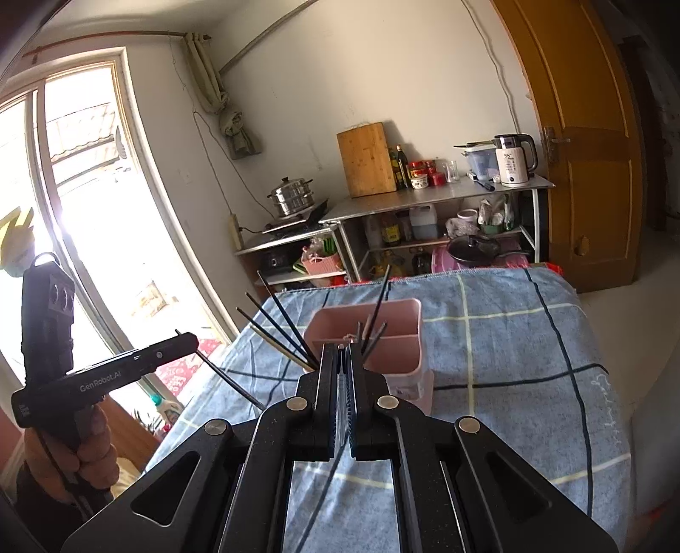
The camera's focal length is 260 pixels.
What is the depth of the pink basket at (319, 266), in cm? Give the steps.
Actual size ≈ 21.4 cm
Edge pixels: (306, 269), (341, 261)
Size in the image = √((341 - 306)² + (269 - 261)²) = 36 px
Depth = focal length × actual size / size in the image = 260 × 21.4 / 36 = 154.6 cm
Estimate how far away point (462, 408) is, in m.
0.295
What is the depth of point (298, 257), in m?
1.637
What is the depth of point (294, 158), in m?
1.646
